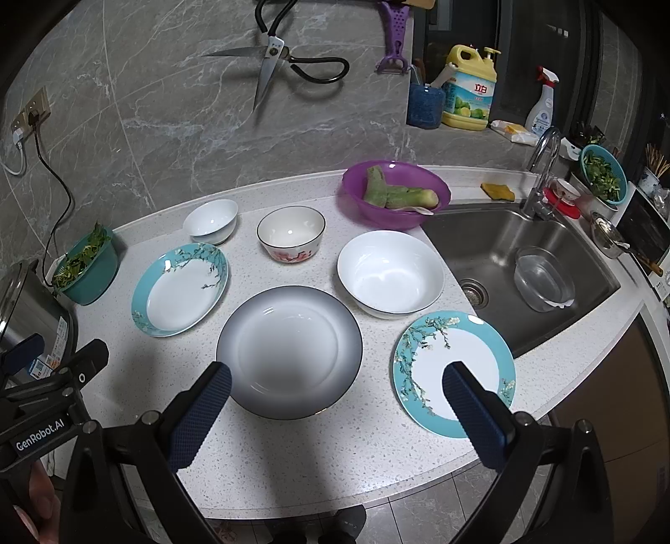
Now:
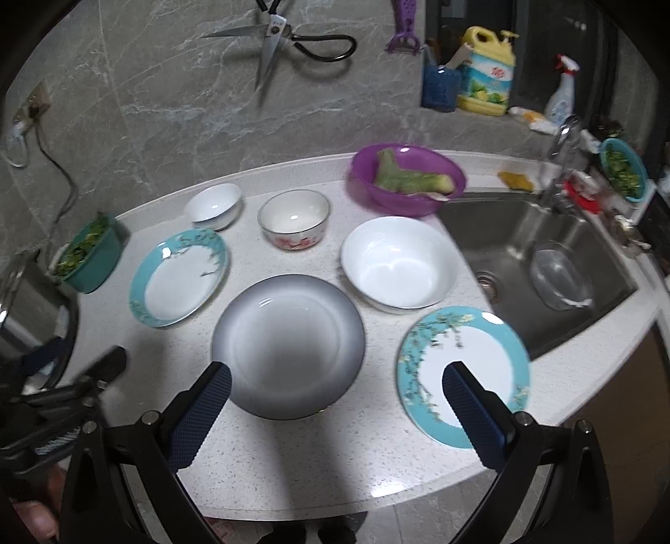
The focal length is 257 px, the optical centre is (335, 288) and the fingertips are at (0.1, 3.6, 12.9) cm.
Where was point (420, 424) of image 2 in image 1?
[416, 418]
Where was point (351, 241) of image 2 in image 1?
[345, 254]
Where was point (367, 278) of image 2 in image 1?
[360, 288]
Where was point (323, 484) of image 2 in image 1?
[330, 478]
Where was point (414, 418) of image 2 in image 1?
[410, 412]
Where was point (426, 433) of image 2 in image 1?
[422, 426]
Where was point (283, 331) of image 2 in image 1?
[284, 339]
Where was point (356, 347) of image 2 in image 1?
[354, 351]
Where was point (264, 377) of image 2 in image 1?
[268, 381]
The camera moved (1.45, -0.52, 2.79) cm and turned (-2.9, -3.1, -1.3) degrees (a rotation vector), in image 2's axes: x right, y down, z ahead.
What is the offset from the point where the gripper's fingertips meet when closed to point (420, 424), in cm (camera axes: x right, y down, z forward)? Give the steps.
In image 1: (416, 418)
Lens distortion: too large to triangulate
Depth ≈ 23.5 cm
Right of the camera ≈ 9.1 cm
Down from the camera ≈ 14.5 cm
From the fingertips = (right, down, depth) - fingertips = (9.1, 14.5, 23.5) - (0.1, 3.6, 12.9) = (9.0, 10.9, 10.6) cm
Would the fingertips close on that exact spot? no
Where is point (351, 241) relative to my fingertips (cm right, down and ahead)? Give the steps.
In image 1: (345, 254)
Lens distortion: small
Without the rotation = (345, 254) rotated by (2.9, 3.1, 1.3) degrees = (360, 241)
Parallax in x = 360 - 351 = 9 px, too small to triangulate
Depth ≈ 35.5 cm
Right of the camera ≈ 2.4 cm
Down from the camera ≈ -6.6 cm
From the fingertips = (right, down, depth) - fingertips = (2.4, -6.6, 35.5) - (0.1, 3.6, 12.9) = (2.3, -10.2, 22.6) cm
Would the fingertips close on that exact spot? no
